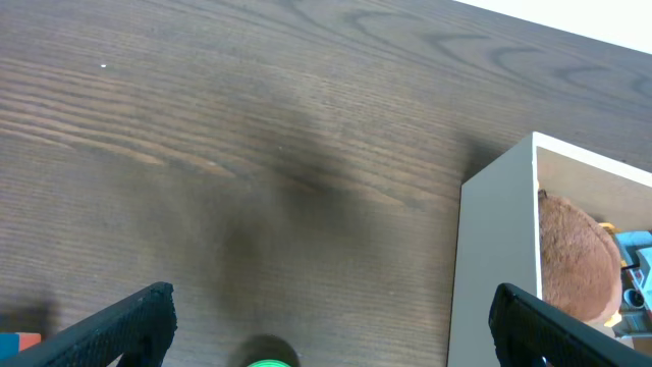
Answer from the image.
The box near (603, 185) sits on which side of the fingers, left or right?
Right.

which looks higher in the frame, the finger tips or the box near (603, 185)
The box near (603, 185).

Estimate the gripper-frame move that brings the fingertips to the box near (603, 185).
Right 237 mm, down 53 mm, forward 183 mm.

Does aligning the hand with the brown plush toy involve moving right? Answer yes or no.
Yes.

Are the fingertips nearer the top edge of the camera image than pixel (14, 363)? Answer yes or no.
Yes.

